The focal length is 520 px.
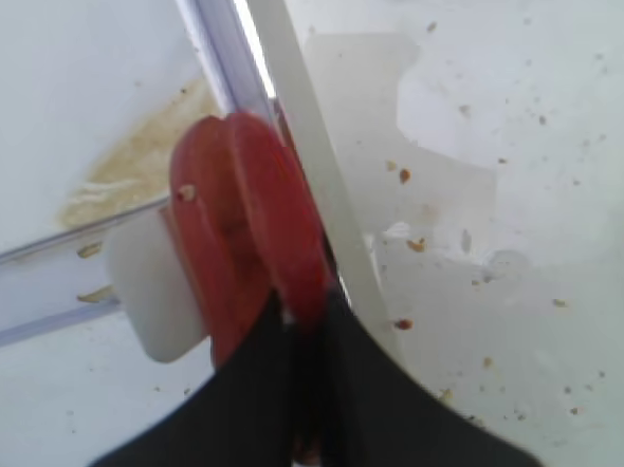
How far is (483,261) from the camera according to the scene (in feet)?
0.593

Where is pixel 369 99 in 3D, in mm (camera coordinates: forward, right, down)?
(166, 19, -43)

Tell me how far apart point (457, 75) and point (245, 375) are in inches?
4.75

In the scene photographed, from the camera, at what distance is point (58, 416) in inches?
8.62

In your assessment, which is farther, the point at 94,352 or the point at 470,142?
the point at 94,352

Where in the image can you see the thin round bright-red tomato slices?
(281,242)

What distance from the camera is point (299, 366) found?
0.109m

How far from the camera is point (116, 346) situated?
0.206 meters

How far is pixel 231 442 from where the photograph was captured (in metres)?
0.062

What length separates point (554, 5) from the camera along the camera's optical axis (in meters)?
0.152

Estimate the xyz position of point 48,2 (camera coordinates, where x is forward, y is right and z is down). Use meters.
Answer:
(0.165, -0.086, -0.075)

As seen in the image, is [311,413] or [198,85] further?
[198,85]

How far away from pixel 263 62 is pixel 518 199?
0.311 feet

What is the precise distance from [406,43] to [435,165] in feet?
0.131

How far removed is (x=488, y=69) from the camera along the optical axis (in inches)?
6.28

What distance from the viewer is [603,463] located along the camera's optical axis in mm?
202

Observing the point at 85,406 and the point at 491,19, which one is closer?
the point at 491,19

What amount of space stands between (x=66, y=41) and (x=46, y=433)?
16.0 centimetres
